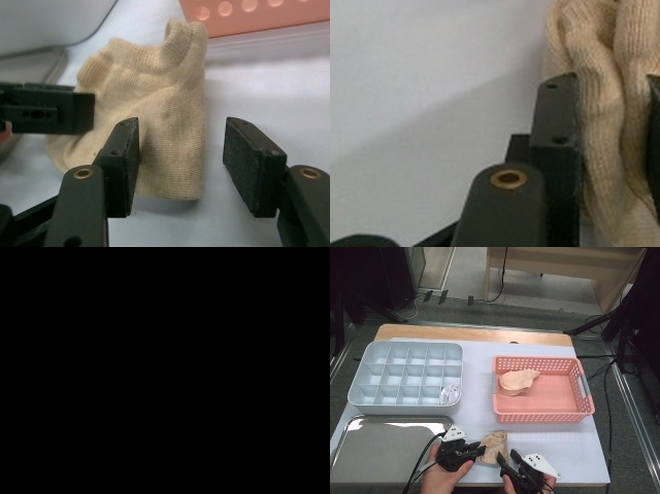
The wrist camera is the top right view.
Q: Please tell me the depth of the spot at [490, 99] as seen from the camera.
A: 11.6 cm
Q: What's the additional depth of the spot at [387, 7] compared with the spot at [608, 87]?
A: 2.6 cm
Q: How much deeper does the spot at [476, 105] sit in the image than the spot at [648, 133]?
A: 2.5 cm
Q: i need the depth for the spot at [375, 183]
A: 9.9 cm
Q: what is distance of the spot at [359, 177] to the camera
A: 9.9 cm
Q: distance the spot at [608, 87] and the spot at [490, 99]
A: 3.5 cm
